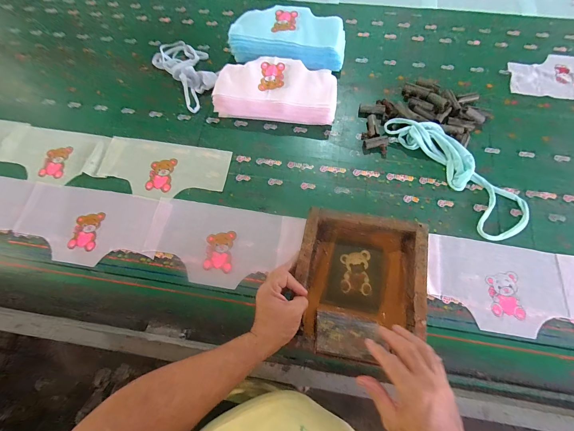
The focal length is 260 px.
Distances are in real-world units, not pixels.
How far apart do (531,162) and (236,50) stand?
2.595 ft

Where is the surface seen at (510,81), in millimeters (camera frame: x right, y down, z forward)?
(596, -356, 684)

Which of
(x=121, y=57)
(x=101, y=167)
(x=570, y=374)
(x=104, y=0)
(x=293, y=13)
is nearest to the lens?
(x=570, y=374)

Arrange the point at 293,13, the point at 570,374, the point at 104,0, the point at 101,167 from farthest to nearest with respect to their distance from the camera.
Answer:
the point at 104,0, the point at 293,13, the point at 101,167, the point at 570,374

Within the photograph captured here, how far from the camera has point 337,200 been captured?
0.578 metres

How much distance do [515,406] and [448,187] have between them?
16.47 inches

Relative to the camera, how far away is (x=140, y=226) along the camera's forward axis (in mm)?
573

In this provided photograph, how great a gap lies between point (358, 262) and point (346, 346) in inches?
6.57

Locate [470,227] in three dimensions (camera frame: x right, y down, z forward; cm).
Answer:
(39.0, 2.6, 54.7)

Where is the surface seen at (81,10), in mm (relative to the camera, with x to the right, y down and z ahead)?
(-676, -675, 844)

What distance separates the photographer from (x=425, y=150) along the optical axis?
600 mm

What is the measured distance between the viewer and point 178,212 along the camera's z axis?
0.578m

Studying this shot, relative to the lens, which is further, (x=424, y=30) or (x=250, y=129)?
(x=424, y=30)

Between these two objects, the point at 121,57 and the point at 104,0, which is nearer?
the point at 121,57

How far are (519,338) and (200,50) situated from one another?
1030mm

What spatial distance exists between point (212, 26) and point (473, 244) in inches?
37.09

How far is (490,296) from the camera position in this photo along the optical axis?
499mm

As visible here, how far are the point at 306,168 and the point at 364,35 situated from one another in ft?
1.599

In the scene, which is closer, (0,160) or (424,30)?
(0,160)

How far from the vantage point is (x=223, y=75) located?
0.648 meters

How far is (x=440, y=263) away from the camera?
1.721 ft

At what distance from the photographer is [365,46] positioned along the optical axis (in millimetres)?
743

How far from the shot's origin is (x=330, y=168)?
0.606m
